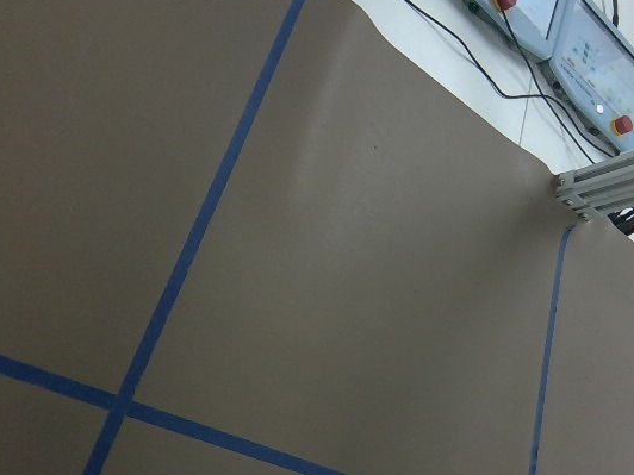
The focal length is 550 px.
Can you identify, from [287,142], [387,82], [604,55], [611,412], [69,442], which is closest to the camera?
[69,442]

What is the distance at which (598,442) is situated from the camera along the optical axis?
0.601 m

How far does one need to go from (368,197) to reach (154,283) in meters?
0.207

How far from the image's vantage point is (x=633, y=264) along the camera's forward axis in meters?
0.715

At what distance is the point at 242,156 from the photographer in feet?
1.439

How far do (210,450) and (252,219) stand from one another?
0.557 ft

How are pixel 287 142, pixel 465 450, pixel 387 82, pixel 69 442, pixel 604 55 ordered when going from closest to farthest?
1. pixel 69 442
2. pixel 287 142
3. pixel 465 450
4. pixel 387 82
5. pixel 604 55

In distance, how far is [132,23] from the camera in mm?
414

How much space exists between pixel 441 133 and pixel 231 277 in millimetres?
281

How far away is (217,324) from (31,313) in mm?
118

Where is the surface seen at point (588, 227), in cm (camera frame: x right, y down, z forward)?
(33.6, -1.2, 67.5)

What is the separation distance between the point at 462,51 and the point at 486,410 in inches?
19.98

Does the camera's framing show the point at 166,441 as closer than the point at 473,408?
Yes

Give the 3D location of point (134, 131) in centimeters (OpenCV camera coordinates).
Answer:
(-12.8, -7.4, 39.7)

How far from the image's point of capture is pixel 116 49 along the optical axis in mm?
403

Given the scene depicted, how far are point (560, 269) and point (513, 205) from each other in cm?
9.9

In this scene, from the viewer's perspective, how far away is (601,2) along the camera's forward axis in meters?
1.044

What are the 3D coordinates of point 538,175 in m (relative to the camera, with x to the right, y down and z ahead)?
(0.258, -0.072, 0.640)

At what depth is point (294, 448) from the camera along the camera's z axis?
409 millimetres

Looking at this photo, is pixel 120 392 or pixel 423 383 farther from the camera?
pixel 423 383

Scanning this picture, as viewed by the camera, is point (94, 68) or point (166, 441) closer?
point (166, 441)

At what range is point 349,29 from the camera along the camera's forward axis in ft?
1.724

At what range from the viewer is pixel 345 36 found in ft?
1.711
